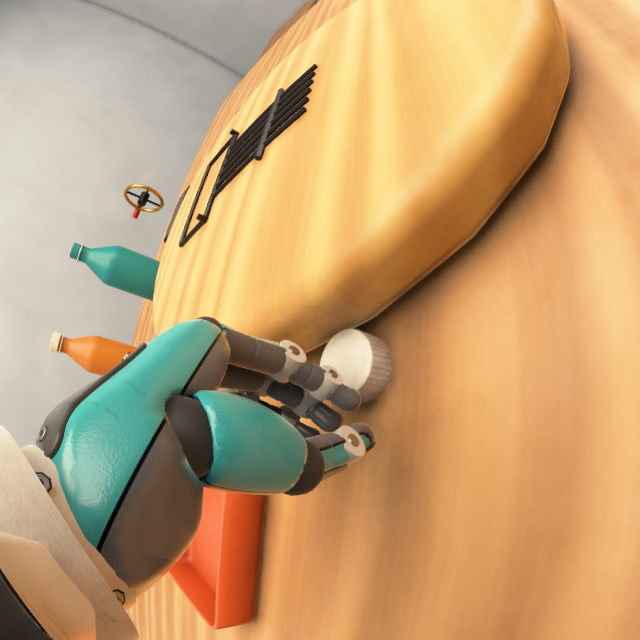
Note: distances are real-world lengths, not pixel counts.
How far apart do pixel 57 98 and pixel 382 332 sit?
6.108 feet

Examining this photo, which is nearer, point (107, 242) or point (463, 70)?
point (463, 70)

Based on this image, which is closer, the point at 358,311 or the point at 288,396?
the point at 288,396

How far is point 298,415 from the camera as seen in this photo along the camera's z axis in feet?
0.391

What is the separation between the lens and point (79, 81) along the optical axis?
3.335ft

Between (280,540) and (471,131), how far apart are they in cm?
21.3

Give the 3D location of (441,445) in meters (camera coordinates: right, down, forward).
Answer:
(0.046, 0.047, 0.111)

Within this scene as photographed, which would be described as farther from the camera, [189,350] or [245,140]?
[245,140]

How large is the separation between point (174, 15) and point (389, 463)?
2.425 m

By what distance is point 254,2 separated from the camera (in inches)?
47.95

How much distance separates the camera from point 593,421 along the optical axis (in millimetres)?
72

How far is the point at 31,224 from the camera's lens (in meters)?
0.895

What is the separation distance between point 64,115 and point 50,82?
268 mm

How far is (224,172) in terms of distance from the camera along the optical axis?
11.41 inches

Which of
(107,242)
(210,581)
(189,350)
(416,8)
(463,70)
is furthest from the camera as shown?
(107,242)

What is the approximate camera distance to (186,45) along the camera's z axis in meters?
1.475

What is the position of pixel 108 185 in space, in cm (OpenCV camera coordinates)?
(-93.3, -59.3, 114.3)

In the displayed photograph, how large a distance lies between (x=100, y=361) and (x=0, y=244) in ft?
3.424

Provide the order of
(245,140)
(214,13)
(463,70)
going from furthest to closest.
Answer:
(214,13) > (245,140) > (463,70)

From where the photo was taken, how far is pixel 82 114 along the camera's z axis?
1.045m

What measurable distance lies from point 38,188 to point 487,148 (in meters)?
1.552

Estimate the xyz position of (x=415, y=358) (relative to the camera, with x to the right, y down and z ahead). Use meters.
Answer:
(0.040, 0.016, 0.132)

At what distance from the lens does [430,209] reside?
0.103m
